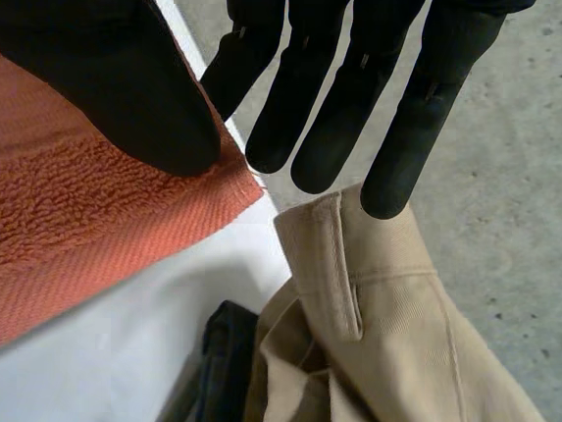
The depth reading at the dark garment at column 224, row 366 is 19.4 cm.
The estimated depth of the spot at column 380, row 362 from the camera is 13.4 cm.
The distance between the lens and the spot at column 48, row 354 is 15.7 cm.
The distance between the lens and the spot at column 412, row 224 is 15.0 cm.
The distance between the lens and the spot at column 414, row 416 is 12.9 cm.
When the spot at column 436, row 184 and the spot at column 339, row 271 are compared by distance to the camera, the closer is the spot at column 339, row 271.
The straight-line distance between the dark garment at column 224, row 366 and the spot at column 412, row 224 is 11.6 cm.
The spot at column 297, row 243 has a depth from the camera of 16.6 cm.
